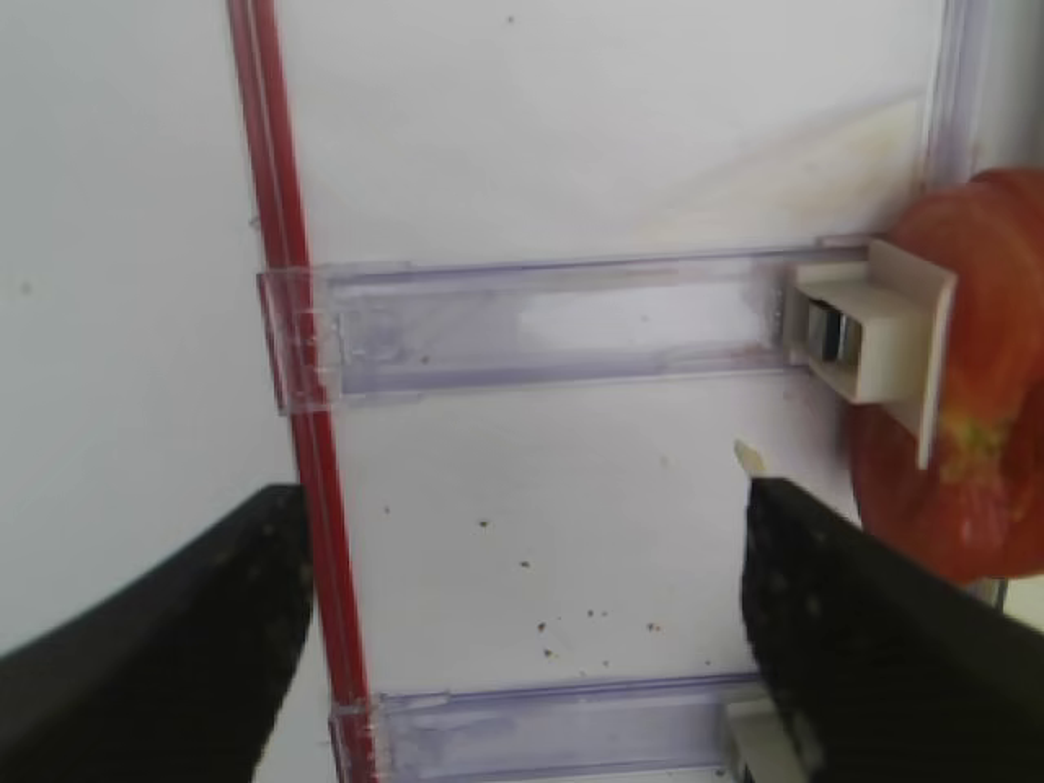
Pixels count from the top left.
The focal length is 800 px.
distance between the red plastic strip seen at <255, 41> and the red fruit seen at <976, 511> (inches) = 7.5
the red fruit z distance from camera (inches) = 6.7
